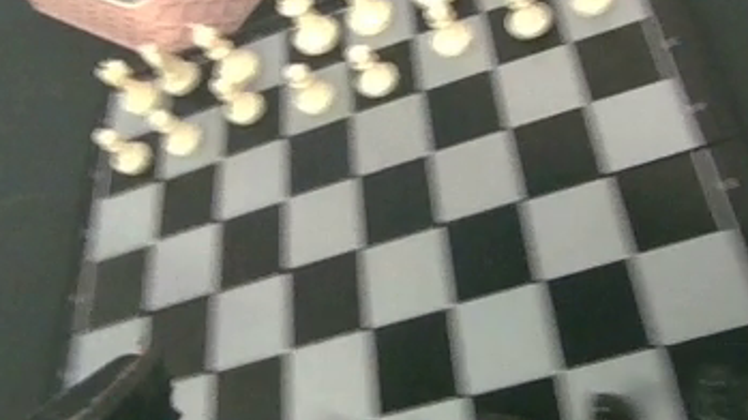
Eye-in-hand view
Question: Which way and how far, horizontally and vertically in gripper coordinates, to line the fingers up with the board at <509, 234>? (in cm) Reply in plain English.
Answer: The alignment correction needed for the board at <509, 234> in gripper coordinates is 1.8 centimetres to the right and 9.7 centimetres down.

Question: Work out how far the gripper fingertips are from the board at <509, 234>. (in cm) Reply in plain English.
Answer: The straight-line distance between the gripper tips and the board at <509, 234> is 20.1 centimetres.

